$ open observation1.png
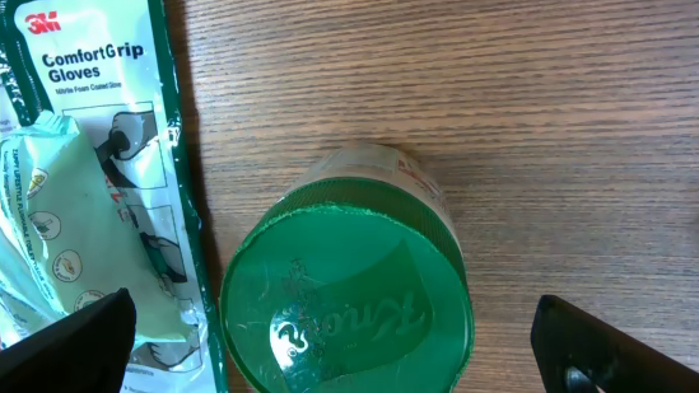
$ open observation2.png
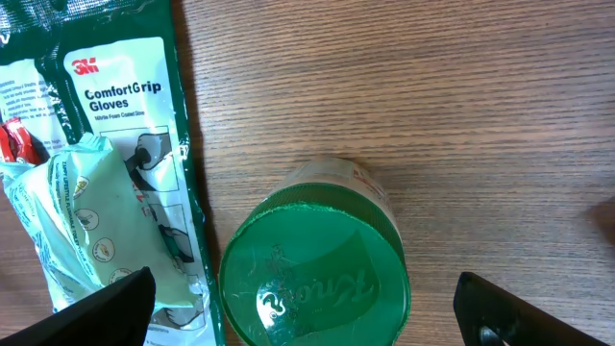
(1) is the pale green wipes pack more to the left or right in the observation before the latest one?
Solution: Left.
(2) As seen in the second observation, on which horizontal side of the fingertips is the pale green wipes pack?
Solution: Left.
